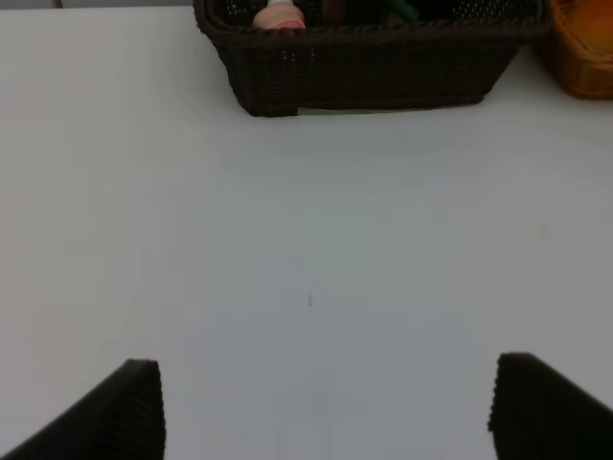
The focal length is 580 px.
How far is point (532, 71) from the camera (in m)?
0.638
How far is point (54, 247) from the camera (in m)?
0.455
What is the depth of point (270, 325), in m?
0.427
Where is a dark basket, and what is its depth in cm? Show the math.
Pixel: (374, 67)
Edges: (220, 58), (512, 58)
Apparent size = 512 − 220 = 292 px
Actual size ≈ 25.6 cm
Depth = focal length × actual size ÷ apparent size = 580 × 25.6 ÷ 292 = 50.8 cm
